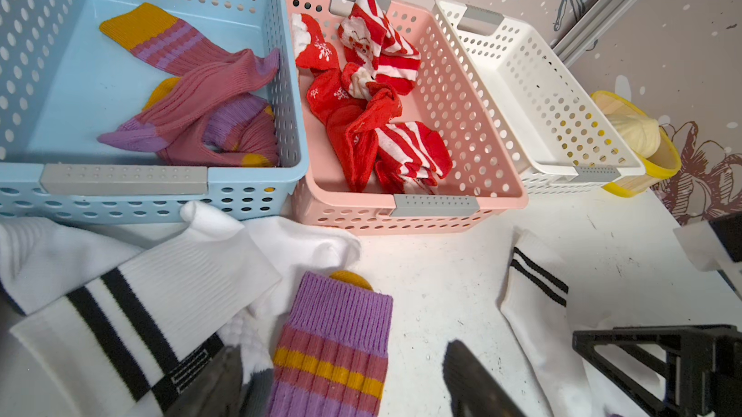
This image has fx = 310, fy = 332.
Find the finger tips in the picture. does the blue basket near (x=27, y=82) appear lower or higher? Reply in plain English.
The blue basket near (x=27, y=82) is higher in the picture.
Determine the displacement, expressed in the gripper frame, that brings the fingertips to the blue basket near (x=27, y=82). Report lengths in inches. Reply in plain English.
Roughly 9.7 inches to the left, 1.7 inches up and 7.3 inches forward.
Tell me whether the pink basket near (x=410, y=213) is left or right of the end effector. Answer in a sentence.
That's right.
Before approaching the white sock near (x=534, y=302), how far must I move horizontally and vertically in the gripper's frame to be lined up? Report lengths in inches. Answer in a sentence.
To line the gripper up with the white sock near (x=534, y=302) in its own frame, it should move 8.1 inches to the right and 6.5 inches down.
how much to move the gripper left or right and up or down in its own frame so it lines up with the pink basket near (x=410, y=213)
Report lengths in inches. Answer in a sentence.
To line the gripper up with the pink basket near (x=410, y=213) in its own frame, it should move 2.1 inches to the right and 1.5 inches down.
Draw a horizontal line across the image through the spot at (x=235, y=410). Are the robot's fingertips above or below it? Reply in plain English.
In the image, the robot's fingertips are above the spot at (x=235, y=410).
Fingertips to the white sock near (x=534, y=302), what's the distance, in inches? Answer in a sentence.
I estimate 12.5 inches.
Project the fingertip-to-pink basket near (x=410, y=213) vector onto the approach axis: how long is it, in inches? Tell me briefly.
Still 5.4 inches.
